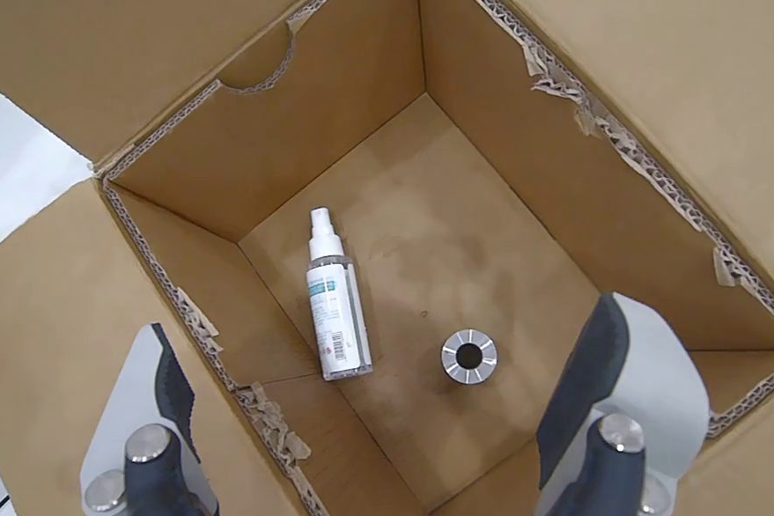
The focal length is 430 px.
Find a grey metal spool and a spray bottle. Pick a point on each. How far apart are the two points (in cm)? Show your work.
Grey metal spool: at (467, 350), depth ~ 30.3 cm
Spray bottle: at (334, 296), depth ~ 32.8 cm
Difference across the image ~ 10.4 cm
Depth difference = 32.8 - 30.3 = 2.5 cm
Distance = sqrt(difference across the image**2 + depth difference**2) = sqrt(10.4**2 + 2.5**2) = 10.7 cm
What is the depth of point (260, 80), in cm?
25.6
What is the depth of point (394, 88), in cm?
34.8
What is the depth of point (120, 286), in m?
0.222
